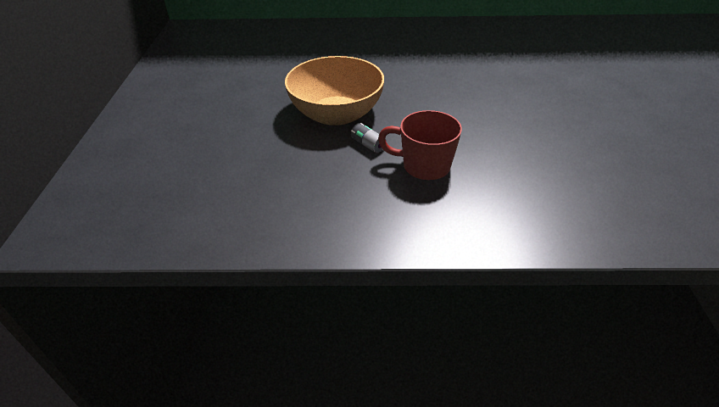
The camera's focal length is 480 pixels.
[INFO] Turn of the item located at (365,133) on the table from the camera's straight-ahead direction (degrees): 41
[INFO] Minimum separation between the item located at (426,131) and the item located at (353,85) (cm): 6.9
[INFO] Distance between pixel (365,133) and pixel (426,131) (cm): 8.9
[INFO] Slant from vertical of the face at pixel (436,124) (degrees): 6
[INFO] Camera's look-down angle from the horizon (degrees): 43
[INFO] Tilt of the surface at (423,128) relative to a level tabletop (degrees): 84
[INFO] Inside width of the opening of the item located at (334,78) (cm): 14.8
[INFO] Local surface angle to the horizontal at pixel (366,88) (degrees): 52
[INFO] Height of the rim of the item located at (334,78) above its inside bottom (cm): 5.6
